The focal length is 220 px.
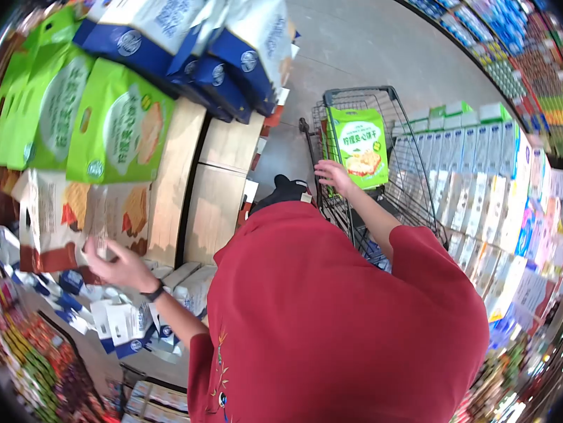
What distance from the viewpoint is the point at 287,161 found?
1.590 m

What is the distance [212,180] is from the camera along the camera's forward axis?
2.639ft

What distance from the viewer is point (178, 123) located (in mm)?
628

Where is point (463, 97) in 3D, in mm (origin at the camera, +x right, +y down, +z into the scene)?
(2002, -1254, 1504)

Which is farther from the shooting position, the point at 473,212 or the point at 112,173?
the point at 473,212

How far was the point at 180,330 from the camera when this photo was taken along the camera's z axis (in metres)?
0.399

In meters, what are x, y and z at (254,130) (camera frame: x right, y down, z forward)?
(-0.105, -0.308, 0.785)

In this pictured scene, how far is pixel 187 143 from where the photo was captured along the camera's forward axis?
64.4cm

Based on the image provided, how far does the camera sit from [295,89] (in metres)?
1.522

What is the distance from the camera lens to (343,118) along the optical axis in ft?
2.816

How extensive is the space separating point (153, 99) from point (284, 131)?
47.05 inches

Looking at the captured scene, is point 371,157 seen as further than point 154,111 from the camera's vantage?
Yes

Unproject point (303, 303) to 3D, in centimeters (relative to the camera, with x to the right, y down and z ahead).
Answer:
(2.8, 11.7, 26.0)

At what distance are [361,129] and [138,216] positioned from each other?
3.066ft

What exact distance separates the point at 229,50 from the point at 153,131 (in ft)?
1.122

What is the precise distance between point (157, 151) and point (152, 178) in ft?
0.296

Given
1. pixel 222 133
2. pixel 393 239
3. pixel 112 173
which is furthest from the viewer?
pixel 222 133

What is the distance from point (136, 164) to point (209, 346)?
504mm

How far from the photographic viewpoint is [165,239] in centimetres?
69.0

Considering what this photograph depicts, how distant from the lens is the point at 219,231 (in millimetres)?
844

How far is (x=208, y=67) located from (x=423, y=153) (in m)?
1.333

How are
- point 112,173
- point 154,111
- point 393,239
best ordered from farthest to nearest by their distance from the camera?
point 154,111
point 112,173
point 393,239

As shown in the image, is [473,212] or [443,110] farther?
[443,110]
